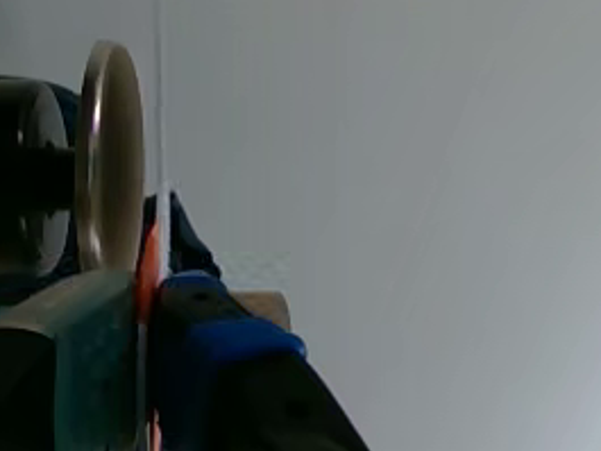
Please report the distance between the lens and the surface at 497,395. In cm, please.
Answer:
It's 133.8 cm away.
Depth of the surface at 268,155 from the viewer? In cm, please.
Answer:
It's roughly 108.2 cm from the lens.
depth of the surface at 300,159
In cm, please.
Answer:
The camera is 108.6 cm from the surface at 300,159.
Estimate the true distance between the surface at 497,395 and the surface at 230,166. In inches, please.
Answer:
It comes to 22.0 in.
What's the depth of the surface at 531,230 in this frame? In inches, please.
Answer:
Around 45.8 in.
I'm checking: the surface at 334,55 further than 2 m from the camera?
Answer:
no
